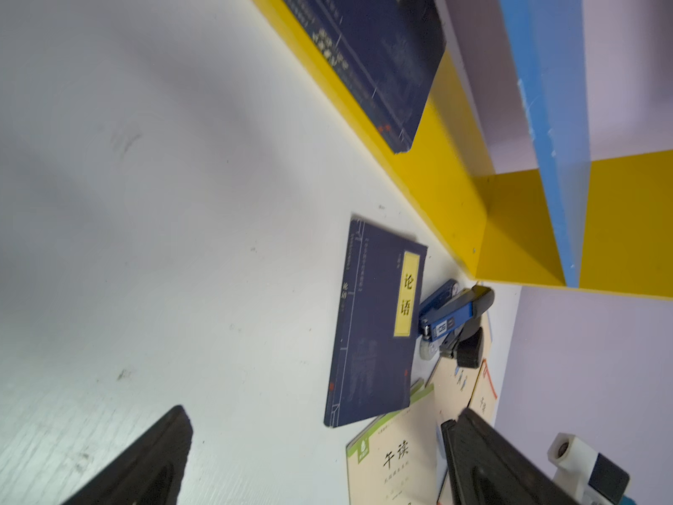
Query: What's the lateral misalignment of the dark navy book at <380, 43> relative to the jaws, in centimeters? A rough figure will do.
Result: Right 5 cm
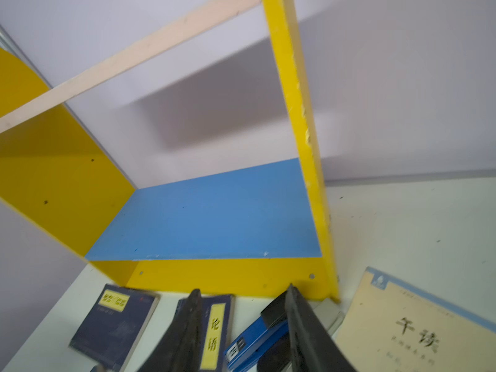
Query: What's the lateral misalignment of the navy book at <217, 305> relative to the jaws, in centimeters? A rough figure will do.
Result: Left 5 cm
